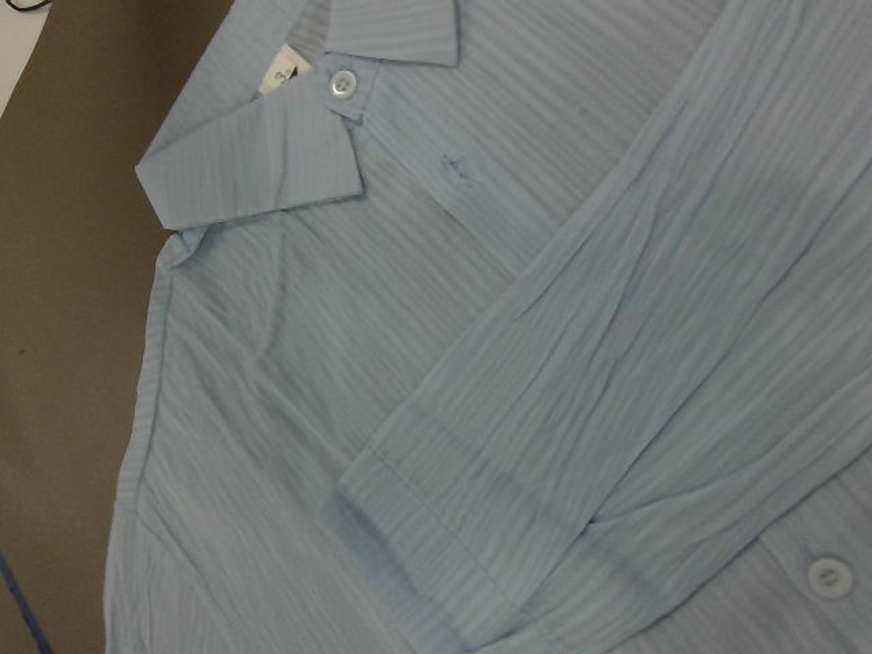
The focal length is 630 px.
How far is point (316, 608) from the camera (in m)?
0.291
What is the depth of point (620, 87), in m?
0.223
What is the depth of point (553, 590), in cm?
23.6
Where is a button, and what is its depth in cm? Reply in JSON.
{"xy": [831, 578], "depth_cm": 19.7}
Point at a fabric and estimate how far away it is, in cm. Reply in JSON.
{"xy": [504, 380], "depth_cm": 24.5}
